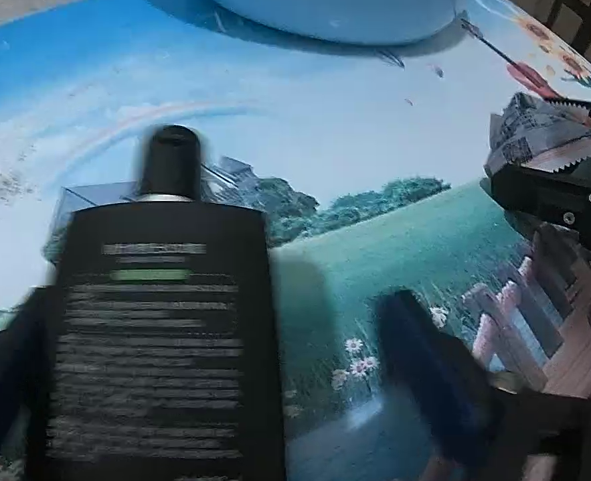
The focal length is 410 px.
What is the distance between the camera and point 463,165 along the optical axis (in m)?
0.170

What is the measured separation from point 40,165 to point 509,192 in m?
0.190

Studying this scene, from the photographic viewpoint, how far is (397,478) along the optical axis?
100 millimetres

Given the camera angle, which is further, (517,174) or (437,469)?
(517,174)

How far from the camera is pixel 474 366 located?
0.267ft

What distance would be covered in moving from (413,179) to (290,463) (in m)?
0.113

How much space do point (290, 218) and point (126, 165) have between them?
65 millimetres

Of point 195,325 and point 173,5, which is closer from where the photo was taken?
point 195,325

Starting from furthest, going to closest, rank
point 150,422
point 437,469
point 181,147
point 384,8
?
point 384,8 → point 181,147 → point 437,469 → point 150,422

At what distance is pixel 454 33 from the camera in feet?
0.800

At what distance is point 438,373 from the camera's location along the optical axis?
0.083 metres

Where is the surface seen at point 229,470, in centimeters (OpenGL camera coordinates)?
(-1.1, -4.9, -7.6)

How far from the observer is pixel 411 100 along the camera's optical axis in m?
0.190

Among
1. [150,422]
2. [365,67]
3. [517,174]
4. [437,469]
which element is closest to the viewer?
[150,422]

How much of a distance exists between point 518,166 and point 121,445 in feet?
0.527

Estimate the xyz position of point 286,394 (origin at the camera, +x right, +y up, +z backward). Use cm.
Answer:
(-0.1, -4.3, -11.0)

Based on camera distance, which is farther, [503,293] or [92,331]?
[503,293]

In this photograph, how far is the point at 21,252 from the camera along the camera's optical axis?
117mm

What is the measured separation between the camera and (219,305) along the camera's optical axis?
0.096 m

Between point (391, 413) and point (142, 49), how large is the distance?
19.7 cm

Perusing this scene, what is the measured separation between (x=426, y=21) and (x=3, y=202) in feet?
0.720

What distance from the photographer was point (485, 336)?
12.7cm

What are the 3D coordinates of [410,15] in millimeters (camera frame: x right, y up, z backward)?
(64, 110, -182)
